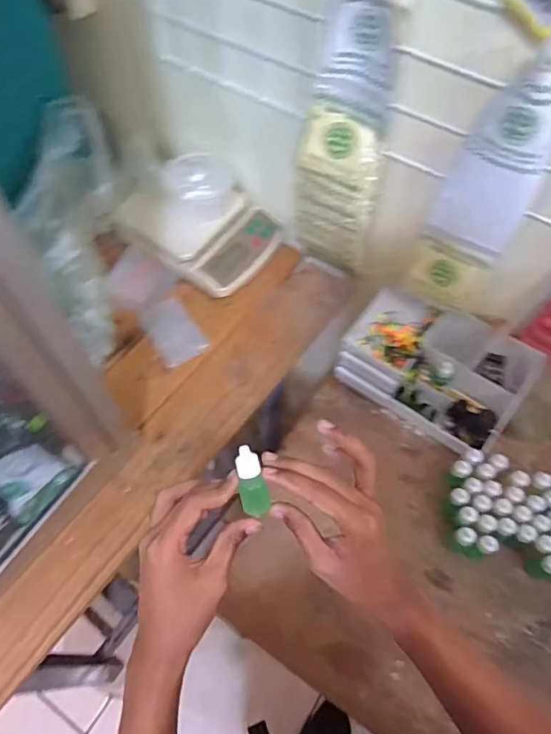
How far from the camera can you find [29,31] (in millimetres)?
630

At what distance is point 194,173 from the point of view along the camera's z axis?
2.508ft

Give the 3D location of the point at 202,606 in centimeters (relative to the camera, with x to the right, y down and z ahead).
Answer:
(-5.4, 17.7, 39.1)

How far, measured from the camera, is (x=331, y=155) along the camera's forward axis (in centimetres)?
59.5

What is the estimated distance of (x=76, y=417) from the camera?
485 mm

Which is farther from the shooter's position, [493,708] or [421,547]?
[421,547]

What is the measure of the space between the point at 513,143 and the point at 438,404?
35.9 centimetres

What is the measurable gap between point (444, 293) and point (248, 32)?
1.272 feet

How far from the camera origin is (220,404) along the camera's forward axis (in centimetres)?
66.8

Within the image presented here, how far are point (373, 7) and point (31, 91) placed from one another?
18.34 inches

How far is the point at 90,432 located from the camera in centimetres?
52.6

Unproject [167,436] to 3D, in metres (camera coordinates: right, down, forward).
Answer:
(-0.134, 0.086, 0.649)

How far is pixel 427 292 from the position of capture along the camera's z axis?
2.292 ft

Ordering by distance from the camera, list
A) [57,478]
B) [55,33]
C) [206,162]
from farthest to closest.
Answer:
[206,162]
[55,33]
[57,478]

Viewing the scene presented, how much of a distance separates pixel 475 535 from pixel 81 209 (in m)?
0.639

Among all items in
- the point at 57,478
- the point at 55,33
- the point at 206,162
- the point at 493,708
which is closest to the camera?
the point at 493,708

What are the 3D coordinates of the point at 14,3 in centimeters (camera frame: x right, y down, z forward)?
(-30.9, -42.9, 60.1)

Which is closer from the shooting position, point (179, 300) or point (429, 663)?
point (429, 663)

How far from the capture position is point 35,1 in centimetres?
61.1

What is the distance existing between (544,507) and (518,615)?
0.429 feet

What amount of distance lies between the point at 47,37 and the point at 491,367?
719mm

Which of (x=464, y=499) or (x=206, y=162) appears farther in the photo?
(x=206, y=162)

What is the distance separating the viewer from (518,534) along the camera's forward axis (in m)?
0.640
